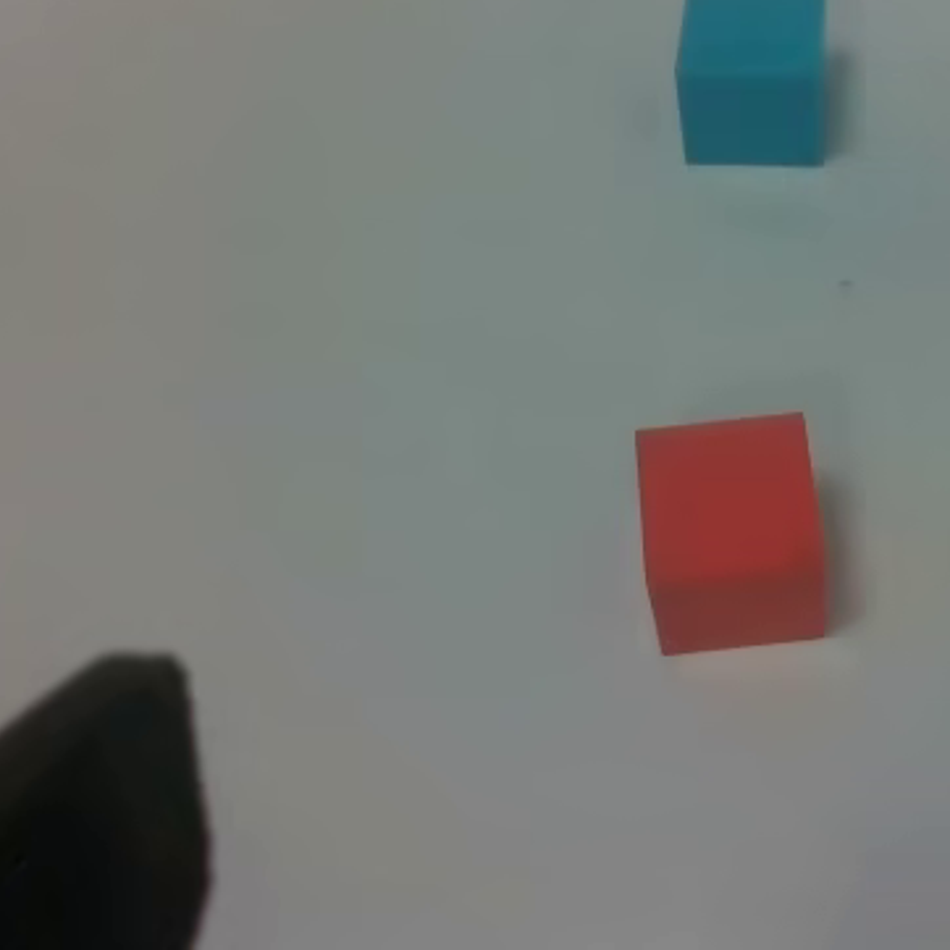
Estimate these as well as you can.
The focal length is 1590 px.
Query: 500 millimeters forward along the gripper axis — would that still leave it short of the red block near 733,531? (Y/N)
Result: N
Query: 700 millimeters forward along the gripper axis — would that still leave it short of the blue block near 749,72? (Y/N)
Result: N
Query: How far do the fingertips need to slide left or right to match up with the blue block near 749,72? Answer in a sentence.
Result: The horizontal offset in the image from the tool tip to the blue block near 749,72 is 0.8 inches to the right.
